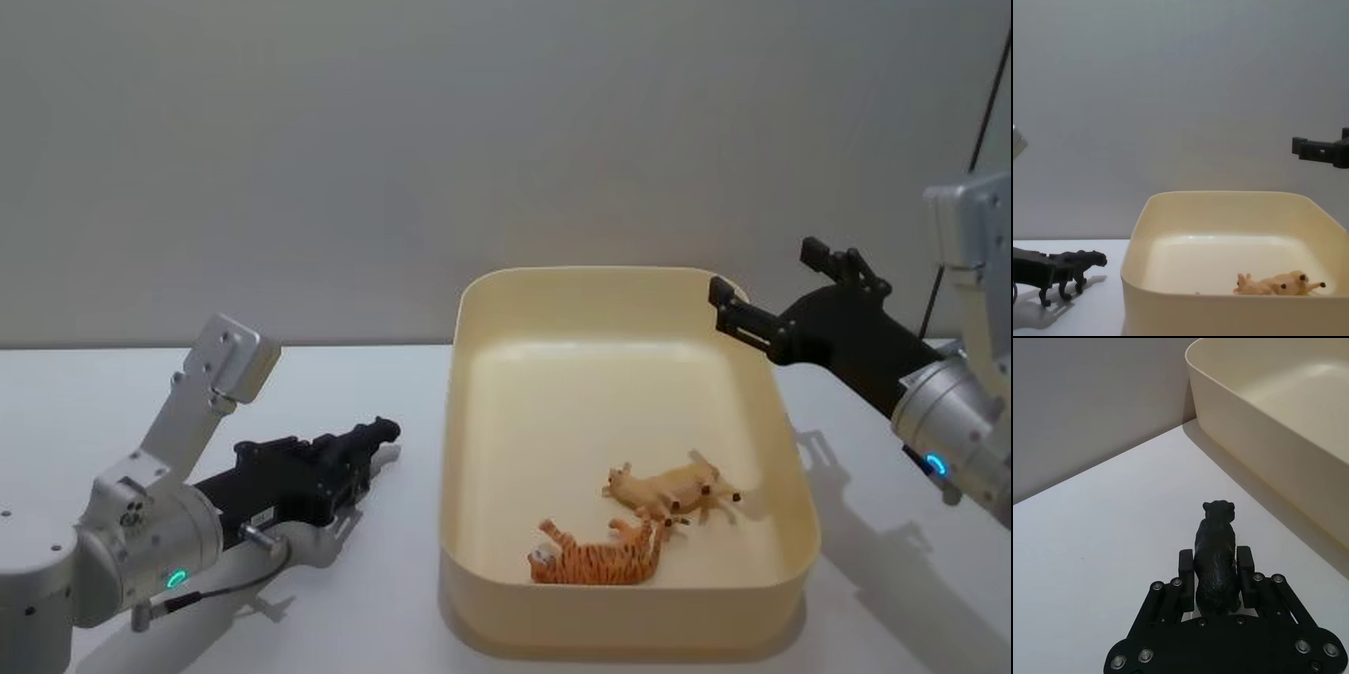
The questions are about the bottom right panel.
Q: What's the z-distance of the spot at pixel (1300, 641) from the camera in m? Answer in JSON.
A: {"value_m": 0.103}
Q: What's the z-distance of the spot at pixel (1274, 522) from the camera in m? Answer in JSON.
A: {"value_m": 0.235}
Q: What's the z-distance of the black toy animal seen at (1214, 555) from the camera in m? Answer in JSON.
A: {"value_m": 0.160}
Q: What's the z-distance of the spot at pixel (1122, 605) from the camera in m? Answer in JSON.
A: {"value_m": 0.206}
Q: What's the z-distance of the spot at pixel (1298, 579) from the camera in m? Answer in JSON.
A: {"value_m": 0.200}
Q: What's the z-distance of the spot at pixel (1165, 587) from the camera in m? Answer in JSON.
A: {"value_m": 0.149}
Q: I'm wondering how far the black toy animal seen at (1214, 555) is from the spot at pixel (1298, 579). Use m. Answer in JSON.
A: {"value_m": 0.084}
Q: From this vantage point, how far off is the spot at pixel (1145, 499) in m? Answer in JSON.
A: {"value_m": 0.265}
